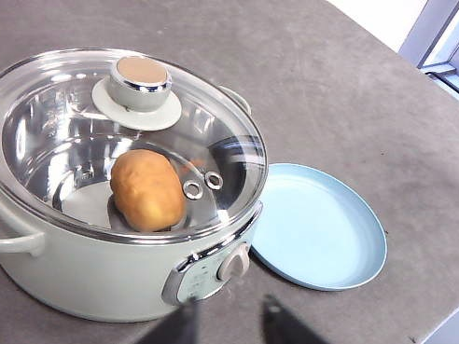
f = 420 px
(1) Compared to the potato, is the lid down or up on screen?
Solution: up
(2) which direction does the plate at 322,228 need to be dragged to reach the lid, right or left?
Solution: left
(3) Is the steamer to the right or left of the gripper in the image?
Solution: left
